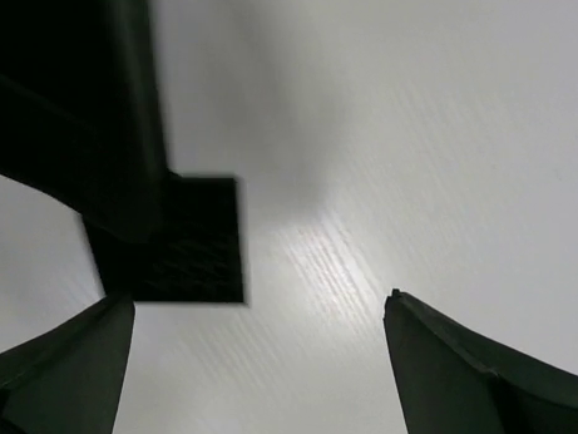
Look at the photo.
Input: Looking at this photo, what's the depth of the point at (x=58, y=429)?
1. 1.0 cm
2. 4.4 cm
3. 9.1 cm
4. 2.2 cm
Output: 3
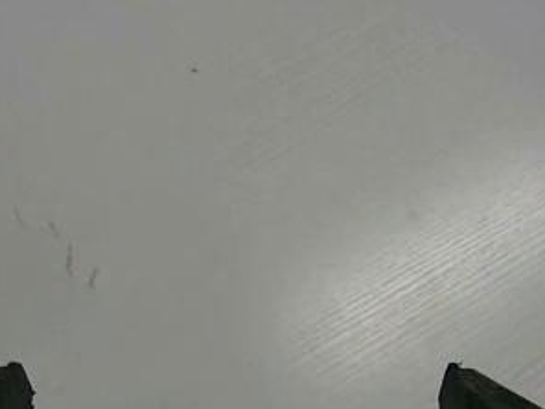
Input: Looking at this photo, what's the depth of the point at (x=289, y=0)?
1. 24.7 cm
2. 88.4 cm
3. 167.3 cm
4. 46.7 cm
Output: 4
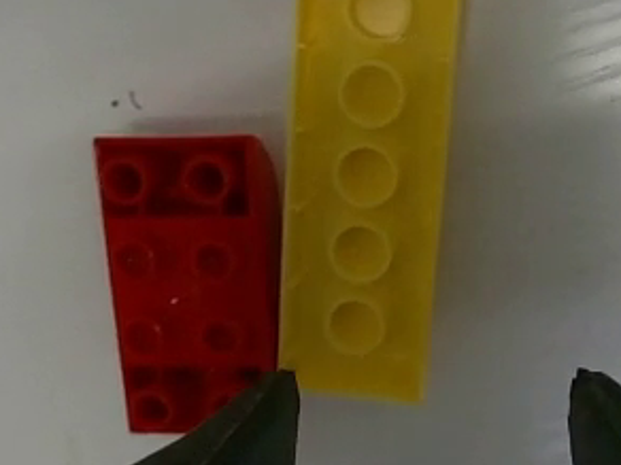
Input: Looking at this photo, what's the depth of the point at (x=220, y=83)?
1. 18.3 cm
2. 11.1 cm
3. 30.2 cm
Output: 1
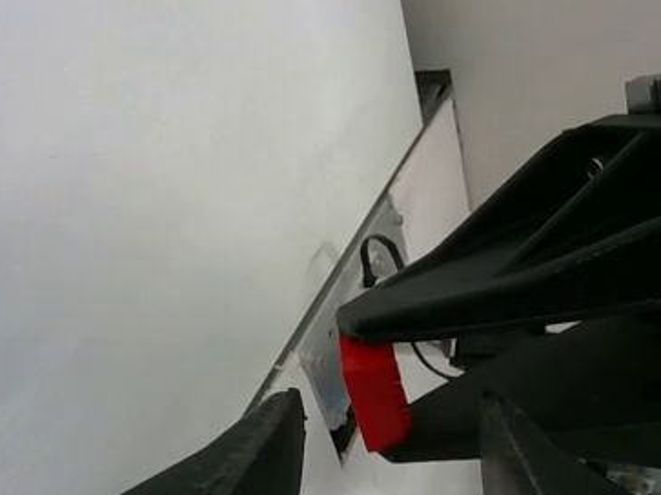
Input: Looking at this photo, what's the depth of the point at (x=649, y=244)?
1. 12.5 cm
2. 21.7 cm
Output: 1
